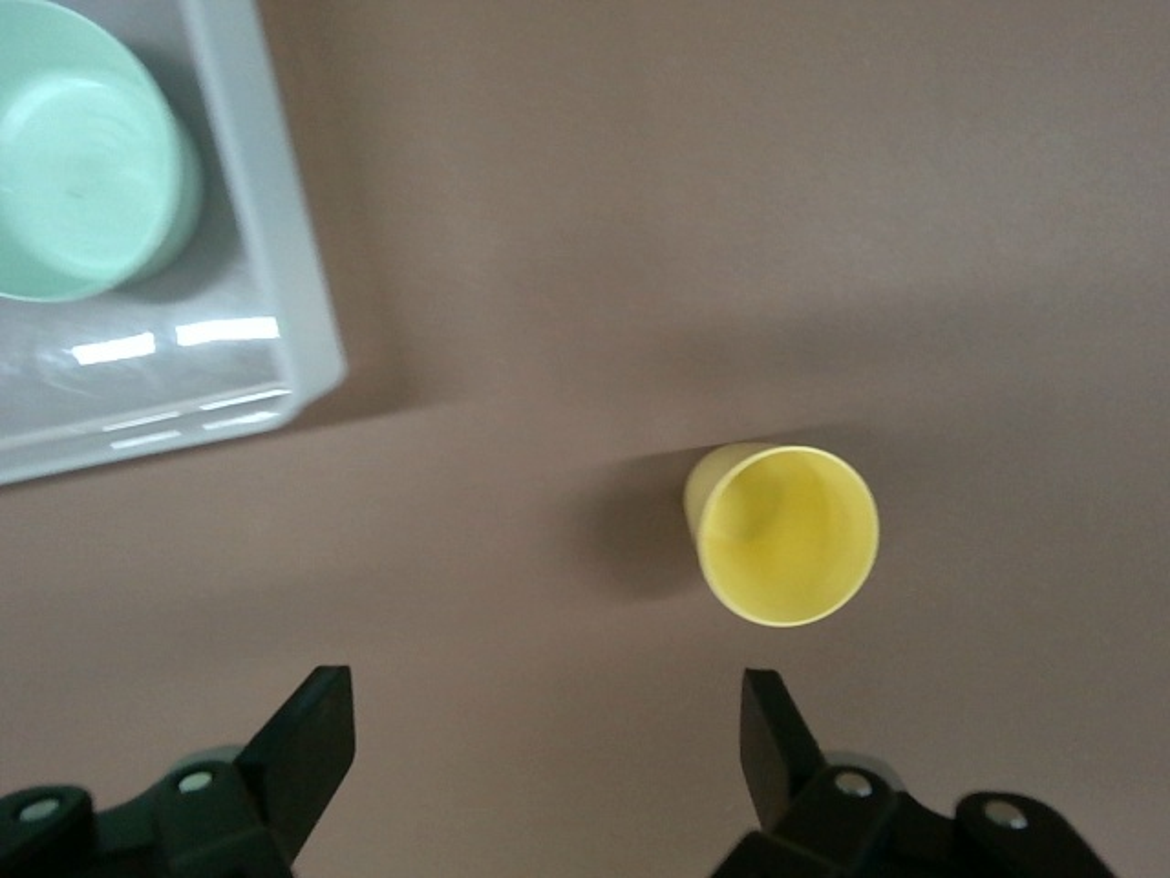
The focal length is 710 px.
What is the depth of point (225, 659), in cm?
37.0
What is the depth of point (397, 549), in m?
0.37
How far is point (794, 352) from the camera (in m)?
0.36
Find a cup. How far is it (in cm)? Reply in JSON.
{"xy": [781, 531], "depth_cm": 36.5}
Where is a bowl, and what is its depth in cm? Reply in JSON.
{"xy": [85, 174], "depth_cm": 33.1}
